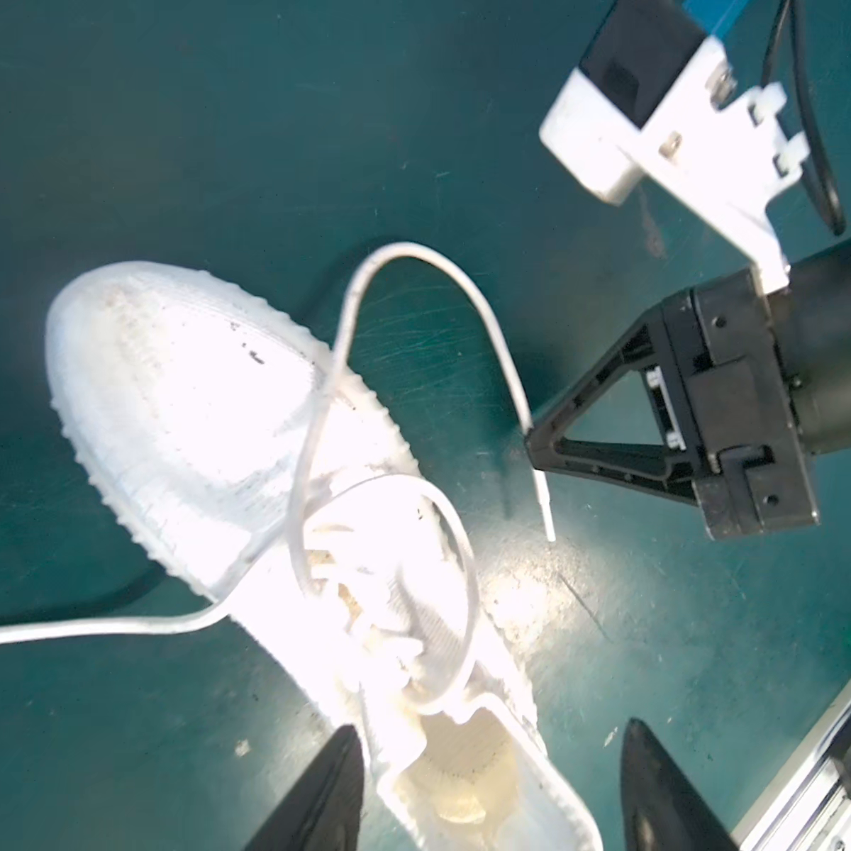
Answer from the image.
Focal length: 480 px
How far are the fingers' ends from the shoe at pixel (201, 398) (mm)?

about 131 mm

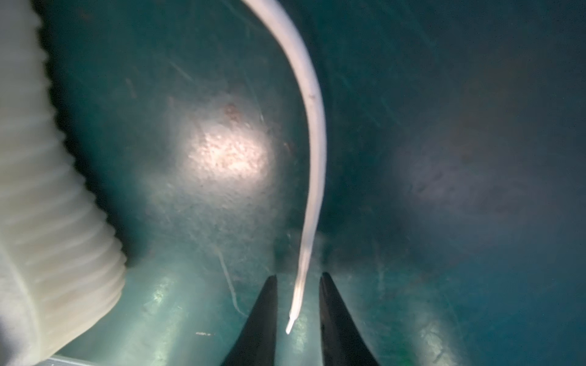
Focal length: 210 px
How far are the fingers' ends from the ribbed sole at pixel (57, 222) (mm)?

about 93 mm

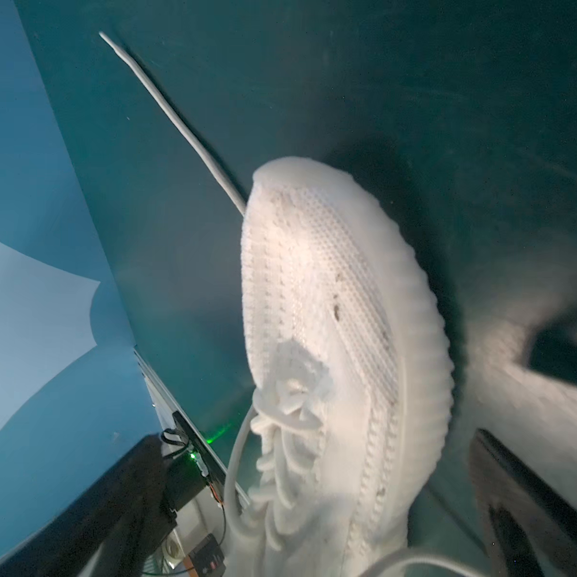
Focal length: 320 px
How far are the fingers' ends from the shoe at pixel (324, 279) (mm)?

about 48 mm

